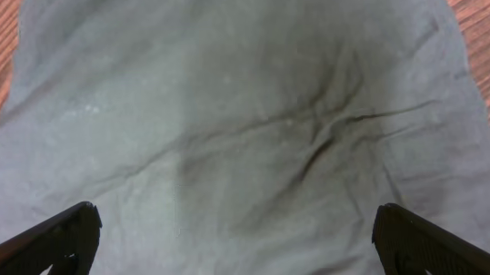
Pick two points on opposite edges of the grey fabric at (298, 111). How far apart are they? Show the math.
Actual size ≈ 31.4 cm
Edge pixels: (1, 111), (485, 111)
Size in pixels = 485 − 1 = 484 px
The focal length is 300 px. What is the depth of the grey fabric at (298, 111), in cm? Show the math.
Distance from the camera = focal length × actual size ÷ size in pixels = 300 × 31.4 ÷ 484 = 19.5 cm
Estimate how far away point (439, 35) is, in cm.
15.6
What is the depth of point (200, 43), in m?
0.18
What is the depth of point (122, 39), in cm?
18.8
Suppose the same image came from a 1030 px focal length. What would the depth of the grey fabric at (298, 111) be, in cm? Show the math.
Distance from the camera = focal length × actual size ÷ size in pixels = 1030 × 31.4 ÷ 484 = 66.8 cm
